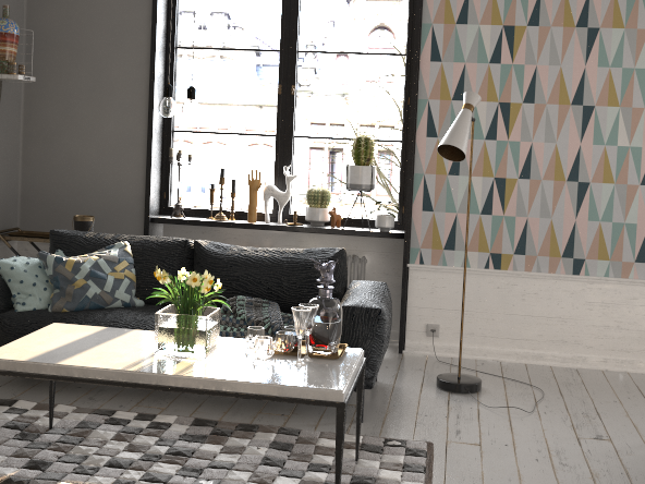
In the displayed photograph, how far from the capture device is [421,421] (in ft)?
16.3

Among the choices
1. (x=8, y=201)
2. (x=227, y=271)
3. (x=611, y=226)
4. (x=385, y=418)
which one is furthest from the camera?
(x=8, y=201)

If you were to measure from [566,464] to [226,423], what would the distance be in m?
1.58

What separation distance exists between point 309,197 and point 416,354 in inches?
49.6

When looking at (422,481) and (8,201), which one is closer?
(422,481)

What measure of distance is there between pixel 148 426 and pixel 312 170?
33303 mm

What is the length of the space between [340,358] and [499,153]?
106 inches

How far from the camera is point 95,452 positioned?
4.18 m

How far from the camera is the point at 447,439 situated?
469 centimetres

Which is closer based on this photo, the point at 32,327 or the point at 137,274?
the point at 32,327

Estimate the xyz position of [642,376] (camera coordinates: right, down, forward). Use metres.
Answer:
(2.00, 0.84, 6.16)

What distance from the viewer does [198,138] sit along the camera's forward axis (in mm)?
38212

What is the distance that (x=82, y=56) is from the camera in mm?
6596

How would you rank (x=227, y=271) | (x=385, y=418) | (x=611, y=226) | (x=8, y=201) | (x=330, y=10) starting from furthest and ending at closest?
1. (x=330, y=10)
2. (x=8, y=201)
3. (x=611, y=226)
4. (x=227, y=271)
5. (x=385, y=418)

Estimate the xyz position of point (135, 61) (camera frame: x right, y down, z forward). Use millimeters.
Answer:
(-1288, -1242, 6545)

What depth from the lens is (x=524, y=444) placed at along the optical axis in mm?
4695

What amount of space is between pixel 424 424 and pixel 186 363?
5.17 ft

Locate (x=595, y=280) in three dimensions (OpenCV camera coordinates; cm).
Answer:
(174, 24, 624)

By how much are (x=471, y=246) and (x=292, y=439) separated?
2.32 metres

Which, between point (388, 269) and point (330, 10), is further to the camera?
point (330, 10)

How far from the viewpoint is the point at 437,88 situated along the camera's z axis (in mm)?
6271

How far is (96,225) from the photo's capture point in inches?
264

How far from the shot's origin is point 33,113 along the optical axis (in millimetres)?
6690
